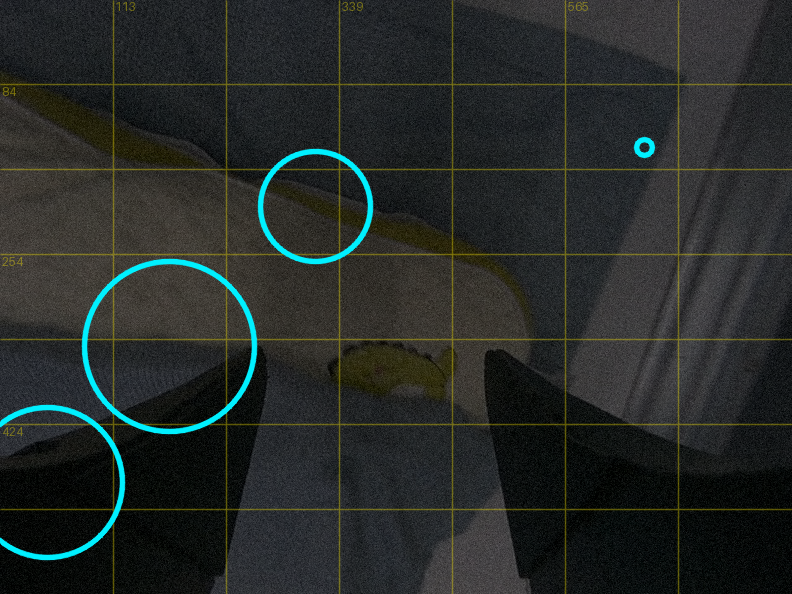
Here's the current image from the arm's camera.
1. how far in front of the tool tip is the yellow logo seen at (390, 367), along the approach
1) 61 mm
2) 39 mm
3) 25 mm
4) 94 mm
2)
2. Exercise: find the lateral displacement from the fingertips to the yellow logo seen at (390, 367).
3 mm to the right
